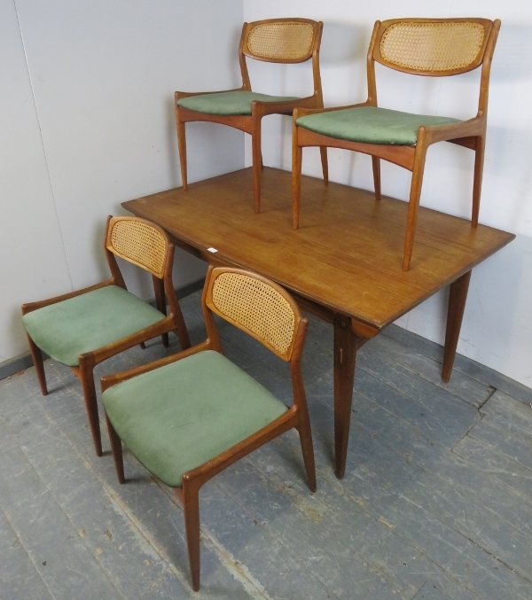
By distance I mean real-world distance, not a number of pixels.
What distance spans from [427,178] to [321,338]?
80cm

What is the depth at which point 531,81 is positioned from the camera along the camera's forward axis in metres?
1.47

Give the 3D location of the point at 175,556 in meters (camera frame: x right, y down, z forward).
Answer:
(-0.24, 0.69, 1.31)

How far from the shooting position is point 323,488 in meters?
1.50

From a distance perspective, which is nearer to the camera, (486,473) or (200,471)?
(200,471)

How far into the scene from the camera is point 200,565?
129 cm

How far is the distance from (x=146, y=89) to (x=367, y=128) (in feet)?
3.40

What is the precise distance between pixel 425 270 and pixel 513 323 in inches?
22.1

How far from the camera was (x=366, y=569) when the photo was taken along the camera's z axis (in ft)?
4.19

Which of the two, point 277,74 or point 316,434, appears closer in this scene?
point 316,434

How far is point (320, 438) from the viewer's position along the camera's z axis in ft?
5.48

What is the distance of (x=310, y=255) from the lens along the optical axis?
155cm

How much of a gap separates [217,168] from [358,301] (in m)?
1.38

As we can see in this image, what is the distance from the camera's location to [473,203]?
5.39 ft

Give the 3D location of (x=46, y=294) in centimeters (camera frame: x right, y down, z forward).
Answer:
(-89, -2, 199)

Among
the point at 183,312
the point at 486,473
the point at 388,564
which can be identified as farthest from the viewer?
the point at 183,312

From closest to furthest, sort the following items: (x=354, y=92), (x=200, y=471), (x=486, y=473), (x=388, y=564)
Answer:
(x=200, y=471), (x=388, y=564), (x=486, y=473), (x=354, y=92)

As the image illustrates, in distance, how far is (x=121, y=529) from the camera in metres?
1.38

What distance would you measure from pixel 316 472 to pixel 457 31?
4.76 ft

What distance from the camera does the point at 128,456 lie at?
5.25ft

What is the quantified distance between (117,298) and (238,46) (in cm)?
129

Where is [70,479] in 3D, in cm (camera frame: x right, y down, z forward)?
(-61, 56, 153)

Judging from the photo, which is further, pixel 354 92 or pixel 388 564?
pixel 354 92
